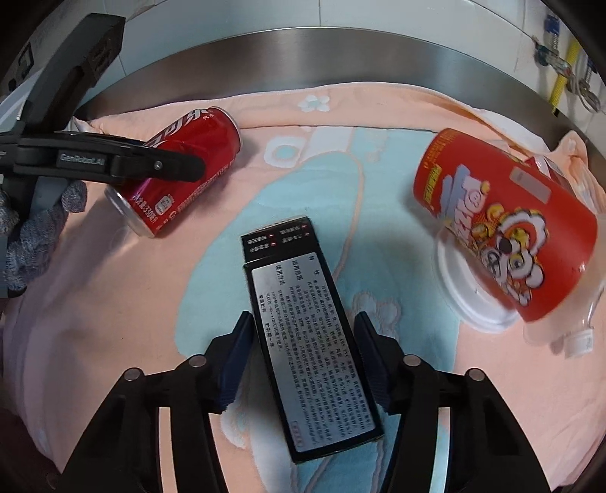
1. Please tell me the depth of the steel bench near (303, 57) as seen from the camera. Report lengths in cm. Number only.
21.8
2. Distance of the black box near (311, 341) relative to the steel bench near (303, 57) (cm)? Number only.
31.9
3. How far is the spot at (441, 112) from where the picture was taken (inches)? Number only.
8.8
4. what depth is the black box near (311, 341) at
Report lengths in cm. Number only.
10.1
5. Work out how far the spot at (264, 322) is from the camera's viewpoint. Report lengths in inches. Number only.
4.3
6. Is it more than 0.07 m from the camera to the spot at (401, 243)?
yes
